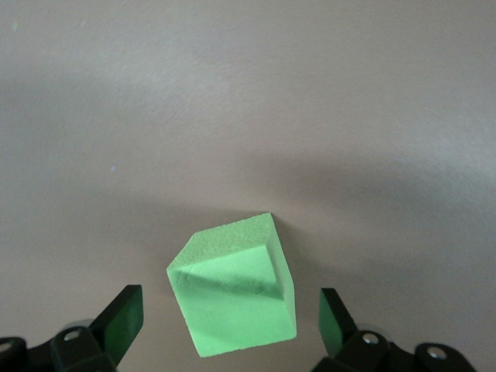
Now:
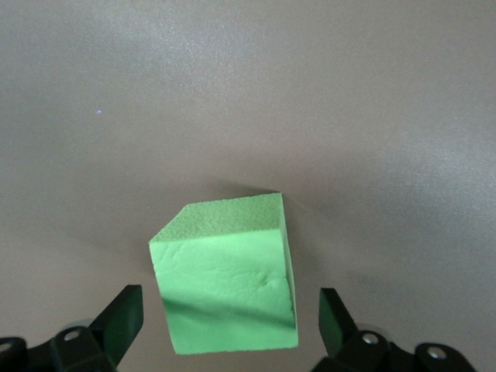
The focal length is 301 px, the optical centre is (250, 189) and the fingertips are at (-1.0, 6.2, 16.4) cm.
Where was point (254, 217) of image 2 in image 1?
[246, 237]
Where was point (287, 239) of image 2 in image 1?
[280, 250]
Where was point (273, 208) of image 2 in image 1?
[262, 228]
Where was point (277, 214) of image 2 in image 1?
[264, 232]
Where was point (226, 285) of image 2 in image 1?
[231, 295]
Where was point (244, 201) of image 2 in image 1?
[240, 224]
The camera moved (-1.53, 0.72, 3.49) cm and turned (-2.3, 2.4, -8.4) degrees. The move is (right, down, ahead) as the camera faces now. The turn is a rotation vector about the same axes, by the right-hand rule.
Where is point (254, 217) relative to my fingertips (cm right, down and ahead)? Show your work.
Same point in image 1: (246, 237)
Lens distortion: small
Corrected for the turn = (246, 237) rotated by (2.3, -2.4, 8.4) degrees = (227, 223)
Disparity in x = 227 − 254 = -27 px
Pixels from centre = 227 − 250 = -23 px
Depth = (focal length × move right − pixels from centre × move ahead) ÷ disparity = (301 × (-1.53) − (-23) × 3.49) ÷ (-27) = (-460.53 − (-80.27)) ÷ (-27) = -380.26 ÷ (-27) = 14.1 cm
Right of the camera = (x − centre x) × depth ÷ focal length = (254 − 250) × 14.1 ÷ 301 = 0.2 cm
Down from the camera = (y − centre y) × depth ÷ focal length = (217 − 189) × 14.1 ÷ 301 = 1.3 cm
Offset = (right, down, depth) − fingertips = (0.2, 1.3, 14.1) − (-1.0, 6.2, 16.4) = (1.2, -4.9, -2.3) cm
Would the fingertips close on that exact spot? no
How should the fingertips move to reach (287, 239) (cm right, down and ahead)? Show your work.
Same point in image 1: (280, 250)
Lens distortion: small
Corrected for the turn = (280, 250) rotated by (2.3, -2.4, 8.4) degrees = (259, 240)
Disparity in x = 259 − 287 = -28 px
Pixels from centre = 259 − 250 = 9 px
Depth = (focal length × move right − pixels from centre × move ahead) ÷ disparity = (301 × (-1.53) − 9 × 3.49) ÷ (-28) = (-460.53 − 31.41) ÷ (-28) = -491.94 ÷ (-28) = 17.6 cm
Right of the camera = (x − centre x) × depth ÷ focal length = (287 − 250) × 17.6 ÷ 301 = 2.2 cm
Down from the camera = (y − centre y) × depth ÷ focal length = (239 − 189) × 17.6 ÷ 301 = 2.9 cm
Offset = (right, down, depth) − fingertips = (2.2, 2.9, 17.6) − (-1.0, 6.2, 16.4) = (3.2, -3.3, 1.2) cm
Would the fingertips close on that exact spot? no
